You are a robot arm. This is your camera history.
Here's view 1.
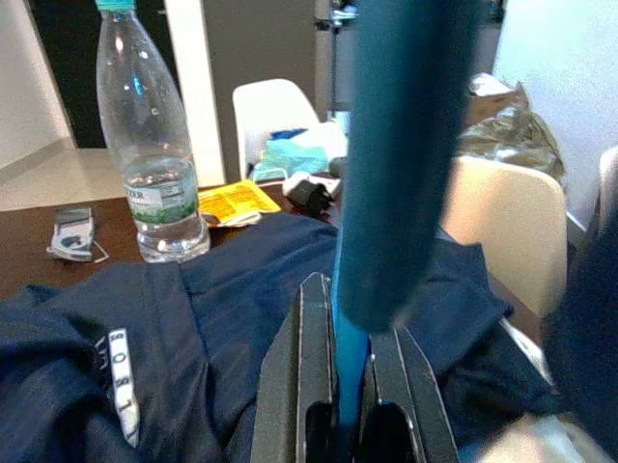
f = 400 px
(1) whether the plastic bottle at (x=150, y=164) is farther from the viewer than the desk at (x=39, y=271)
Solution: No.
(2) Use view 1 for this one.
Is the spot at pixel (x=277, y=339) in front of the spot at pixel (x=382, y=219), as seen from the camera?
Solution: No.
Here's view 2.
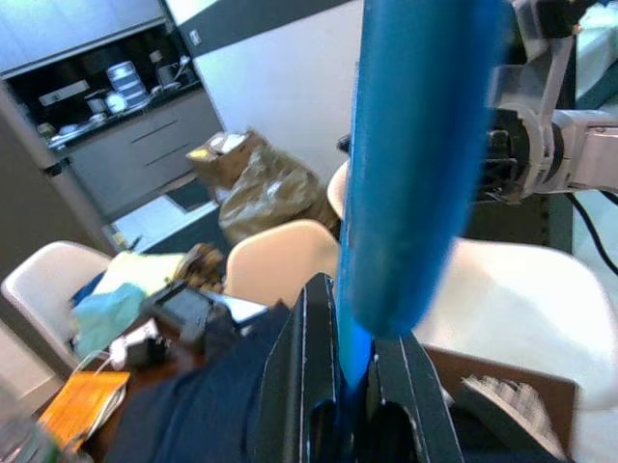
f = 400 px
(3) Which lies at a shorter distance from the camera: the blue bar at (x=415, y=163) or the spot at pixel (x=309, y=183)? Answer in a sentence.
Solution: Between the blue bar at (x=415, y=163) and the spot at pixel (x=309, y=183), the one more in the foreground is the blue bar at (x=415, y=163).
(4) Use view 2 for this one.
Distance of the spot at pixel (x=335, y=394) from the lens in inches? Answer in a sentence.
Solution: The spot at pixel (x=335, y=394) is at a depth of 2.6 in.
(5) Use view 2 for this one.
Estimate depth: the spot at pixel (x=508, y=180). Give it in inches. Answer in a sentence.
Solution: The z-distance from the camera to the spot at pixel (x=508, y=180) is 10.9 in.
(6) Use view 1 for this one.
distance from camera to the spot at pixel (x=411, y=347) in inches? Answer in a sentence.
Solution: From the lens, the spot at pixel (x=411, y=347) is about 3.1 in away.
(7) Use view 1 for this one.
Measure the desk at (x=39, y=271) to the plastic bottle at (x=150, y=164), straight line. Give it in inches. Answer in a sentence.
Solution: The distance from the desk at (x=39, y=271) to the plastic bottle at (x=150, y=164) is 8.1 in.
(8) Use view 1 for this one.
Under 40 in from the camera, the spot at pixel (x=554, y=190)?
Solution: Yes.
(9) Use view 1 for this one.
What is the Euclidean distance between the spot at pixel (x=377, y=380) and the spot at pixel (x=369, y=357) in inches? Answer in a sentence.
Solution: Taking depth into account, the spot at pixel (x=377, y=380) and the spot at pixel (x=369, y=357) are 0.2 in apart.
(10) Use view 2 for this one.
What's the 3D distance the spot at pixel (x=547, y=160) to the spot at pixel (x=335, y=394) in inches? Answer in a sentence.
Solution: The straight-line distance between the spot at pixel (x=547, y=160) and the spot at pixel (x=335, y=394) is 10.6 in.
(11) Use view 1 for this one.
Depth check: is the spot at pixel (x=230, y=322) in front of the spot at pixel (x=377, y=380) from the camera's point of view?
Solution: No.
